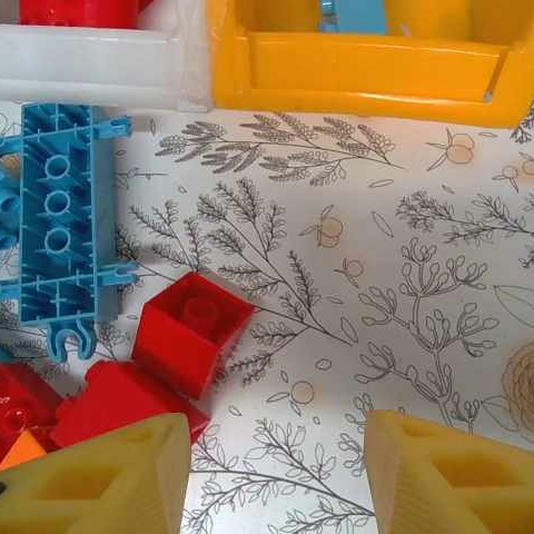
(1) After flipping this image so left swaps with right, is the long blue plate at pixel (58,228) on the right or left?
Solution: right
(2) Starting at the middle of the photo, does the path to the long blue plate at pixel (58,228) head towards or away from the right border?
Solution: away from
